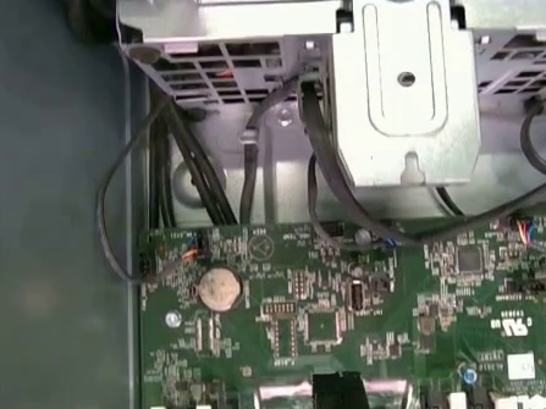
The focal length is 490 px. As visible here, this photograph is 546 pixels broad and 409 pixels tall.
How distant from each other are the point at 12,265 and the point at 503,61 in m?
0.194

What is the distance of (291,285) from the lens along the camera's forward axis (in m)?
0.238

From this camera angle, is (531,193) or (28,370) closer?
(28,370)

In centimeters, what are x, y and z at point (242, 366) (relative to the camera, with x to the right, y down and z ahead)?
(-1.4, 7.8, 23.7)

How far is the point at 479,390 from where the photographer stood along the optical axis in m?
0.212

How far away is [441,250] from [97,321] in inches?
6.26

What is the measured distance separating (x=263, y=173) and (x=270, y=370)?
9.9 centimetres

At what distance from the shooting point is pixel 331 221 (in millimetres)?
239

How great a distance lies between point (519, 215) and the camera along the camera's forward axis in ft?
0.778

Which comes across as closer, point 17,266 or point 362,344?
point 17,266

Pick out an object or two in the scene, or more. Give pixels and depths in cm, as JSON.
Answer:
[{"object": "coin battery", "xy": [219, 287], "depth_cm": 23.4}, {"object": "metal drive cage", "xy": [406, 79], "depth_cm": 16.1}]

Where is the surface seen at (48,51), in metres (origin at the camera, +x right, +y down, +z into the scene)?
(-0.078, -0.053, 0.172)

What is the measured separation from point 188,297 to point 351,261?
0.081m

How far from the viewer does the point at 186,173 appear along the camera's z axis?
0.854 feet

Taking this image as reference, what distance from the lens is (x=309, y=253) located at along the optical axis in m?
0.238

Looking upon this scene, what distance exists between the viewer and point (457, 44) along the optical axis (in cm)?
15.8

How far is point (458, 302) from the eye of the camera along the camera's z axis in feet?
0.762

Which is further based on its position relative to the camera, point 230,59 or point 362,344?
point 362,344
